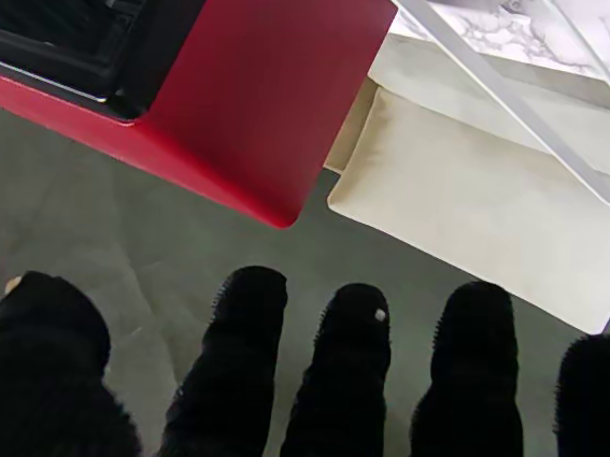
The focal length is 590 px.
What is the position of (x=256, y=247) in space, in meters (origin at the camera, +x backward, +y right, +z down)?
(-0.685, -0.056, 0.023)

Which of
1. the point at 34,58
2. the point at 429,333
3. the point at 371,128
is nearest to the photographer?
the point at 34,58

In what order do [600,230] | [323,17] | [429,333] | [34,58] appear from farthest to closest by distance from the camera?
[429,333] > [600,230] > [323,17] > [34,58]

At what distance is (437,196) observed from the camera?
2.028 feet

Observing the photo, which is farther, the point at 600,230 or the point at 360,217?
the point at 360,217

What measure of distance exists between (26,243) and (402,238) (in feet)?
1.591

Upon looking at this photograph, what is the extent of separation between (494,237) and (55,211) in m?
0.541

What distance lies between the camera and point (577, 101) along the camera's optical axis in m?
0.564

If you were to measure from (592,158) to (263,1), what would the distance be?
40.3 centimetres

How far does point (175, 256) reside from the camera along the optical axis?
0.710m

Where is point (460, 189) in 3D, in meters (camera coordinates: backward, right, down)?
(-0.610, 0.162, -0.040)

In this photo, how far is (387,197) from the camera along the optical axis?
25.08 inches

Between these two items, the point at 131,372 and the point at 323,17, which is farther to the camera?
the point at 131,372

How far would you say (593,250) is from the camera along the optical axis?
1.805 ft

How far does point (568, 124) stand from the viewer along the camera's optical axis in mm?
571

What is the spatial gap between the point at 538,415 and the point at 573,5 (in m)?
0.372

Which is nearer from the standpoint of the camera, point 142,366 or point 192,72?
point 192,72

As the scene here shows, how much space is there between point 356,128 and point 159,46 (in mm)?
439

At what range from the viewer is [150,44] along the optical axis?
24.6 cm

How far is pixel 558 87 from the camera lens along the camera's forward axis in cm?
57.1

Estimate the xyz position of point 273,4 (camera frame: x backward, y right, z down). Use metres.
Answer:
(-0.294, -0.015, -0.111)

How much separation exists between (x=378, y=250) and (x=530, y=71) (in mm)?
236

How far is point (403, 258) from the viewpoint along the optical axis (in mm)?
629
